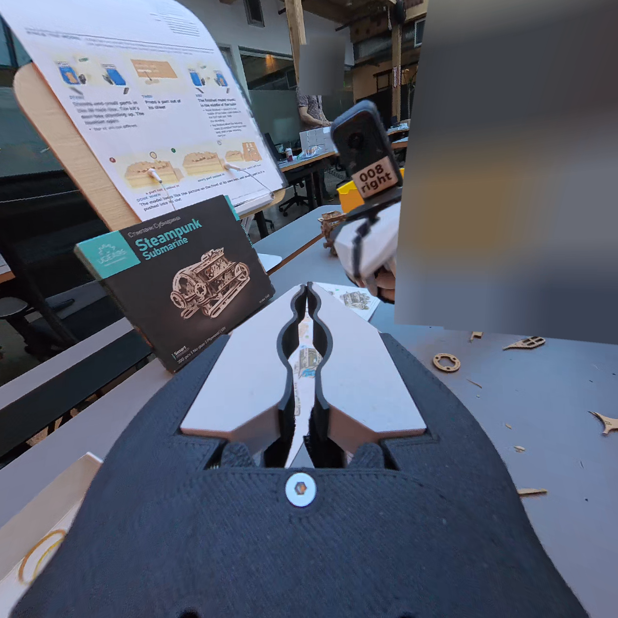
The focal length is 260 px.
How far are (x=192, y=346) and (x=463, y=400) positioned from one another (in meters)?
0.314

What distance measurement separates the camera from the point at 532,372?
25.4cm

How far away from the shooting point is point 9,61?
2736 millimetres

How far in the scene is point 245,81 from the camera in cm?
454.0

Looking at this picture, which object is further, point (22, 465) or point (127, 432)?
point (22, 465)

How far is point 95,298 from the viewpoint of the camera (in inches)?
41.24

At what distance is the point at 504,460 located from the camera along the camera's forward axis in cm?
19.8

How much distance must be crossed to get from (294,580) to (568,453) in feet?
0.849

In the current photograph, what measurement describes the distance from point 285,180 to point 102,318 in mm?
1004

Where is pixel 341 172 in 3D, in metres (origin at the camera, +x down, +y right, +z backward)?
(-2.415, 0.566, -4.583)

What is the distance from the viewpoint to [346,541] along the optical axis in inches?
1.72

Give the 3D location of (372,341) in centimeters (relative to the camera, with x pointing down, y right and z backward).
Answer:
(1.2, 2.3, -9.2)

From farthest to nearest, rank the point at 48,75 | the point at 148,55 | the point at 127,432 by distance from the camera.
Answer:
the point at 148,55 > the point at 48,75 > the point at 127,432

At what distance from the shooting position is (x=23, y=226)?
2.578 feet

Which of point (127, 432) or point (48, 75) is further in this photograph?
point (48, 75)

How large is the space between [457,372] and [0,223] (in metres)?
1.175

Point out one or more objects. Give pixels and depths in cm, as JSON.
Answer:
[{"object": "instruction stand", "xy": [134, 100], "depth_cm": 35.3}, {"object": "dark model kit box", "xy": [173, 281], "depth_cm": 32.2}, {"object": "grey table", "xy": [551, 418], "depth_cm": 21.6}]

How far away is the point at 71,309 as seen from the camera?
3.232ft
